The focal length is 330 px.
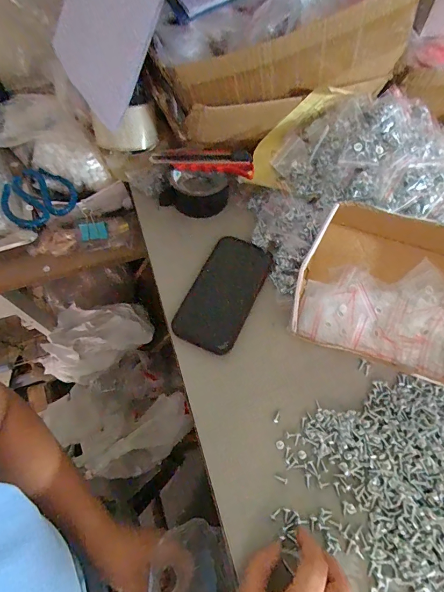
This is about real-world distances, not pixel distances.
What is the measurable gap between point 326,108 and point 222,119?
0.527 feet

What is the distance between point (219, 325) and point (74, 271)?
303 millimetres

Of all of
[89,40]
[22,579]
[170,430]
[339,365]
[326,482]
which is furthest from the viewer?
[170,430]

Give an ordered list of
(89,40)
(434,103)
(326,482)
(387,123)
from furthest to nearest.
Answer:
(89,40) → (434,103) → (387,123) → (326,482)

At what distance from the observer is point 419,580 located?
300 mm

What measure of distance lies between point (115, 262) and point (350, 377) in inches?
16.24

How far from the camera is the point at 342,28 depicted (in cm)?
39.0

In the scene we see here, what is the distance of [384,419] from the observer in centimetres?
35.9

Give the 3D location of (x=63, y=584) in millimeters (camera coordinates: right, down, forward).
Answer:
(-122, 224, 256)

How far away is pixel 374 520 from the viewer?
1.059ft

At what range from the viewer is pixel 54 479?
0.37 m

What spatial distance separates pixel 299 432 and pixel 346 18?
473mm

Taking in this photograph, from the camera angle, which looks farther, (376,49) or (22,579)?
(376,49)

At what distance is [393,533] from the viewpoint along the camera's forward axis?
0.32 m

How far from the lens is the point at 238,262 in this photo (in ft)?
1.48

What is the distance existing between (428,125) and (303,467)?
1.661 feet

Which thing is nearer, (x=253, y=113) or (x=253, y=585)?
(x=253, y=585)

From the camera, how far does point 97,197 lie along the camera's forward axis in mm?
545

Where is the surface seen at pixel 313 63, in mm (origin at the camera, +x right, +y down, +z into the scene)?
(115, -295, 419)

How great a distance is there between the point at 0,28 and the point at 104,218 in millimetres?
333

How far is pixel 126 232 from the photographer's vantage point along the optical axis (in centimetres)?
55.6

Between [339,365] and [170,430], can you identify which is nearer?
[339,365]

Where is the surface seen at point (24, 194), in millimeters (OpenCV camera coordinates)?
(-317, -163, 532)
